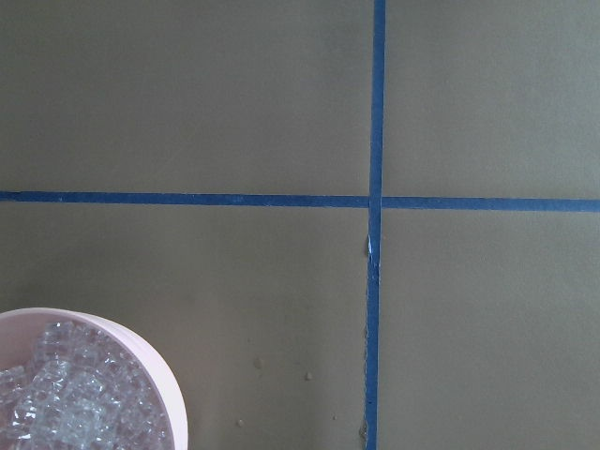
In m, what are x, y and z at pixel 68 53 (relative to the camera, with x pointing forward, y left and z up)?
(0.418, 0.225, 0.164)

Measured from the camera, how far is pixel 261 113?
39.3cm

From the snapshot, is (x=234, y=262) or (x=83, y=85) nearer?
(x=234, y=262)

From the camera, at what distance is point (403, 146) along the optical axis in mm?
377

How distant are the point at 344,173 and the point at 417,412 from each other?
0.687ft

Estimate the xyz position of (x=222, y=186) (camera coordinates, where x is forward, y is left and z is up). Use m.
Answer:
(0.392, 0.071, 0.034)

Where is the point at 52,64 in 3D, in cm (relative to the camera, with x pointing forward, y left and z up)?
(41.9, 24.1, 15.5)

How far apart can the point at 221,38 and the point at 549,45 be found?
0.289 metres

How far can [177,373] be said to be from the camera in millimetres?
382

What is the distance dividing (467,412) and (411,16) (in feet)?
1.125

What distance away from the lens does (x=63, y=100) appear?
415 mm

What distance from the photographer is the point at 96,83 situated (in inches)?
16.24

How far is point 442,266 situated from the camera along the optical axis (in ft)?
1.200

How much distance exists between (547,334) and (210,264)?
0.950 feet

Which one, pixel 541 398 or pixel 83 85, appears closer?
pixel 541 398

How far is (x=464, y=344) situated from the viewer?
1.179 feet

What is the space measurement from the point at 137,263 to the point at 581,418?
396 millimetres

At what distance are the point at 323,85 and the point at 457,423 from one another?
309 mm

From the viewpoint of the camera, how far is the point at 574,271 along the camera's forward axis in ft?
1.165

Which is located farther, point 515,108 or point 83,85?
point 83,85

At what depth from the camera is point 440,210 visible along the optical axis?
14.56 inches
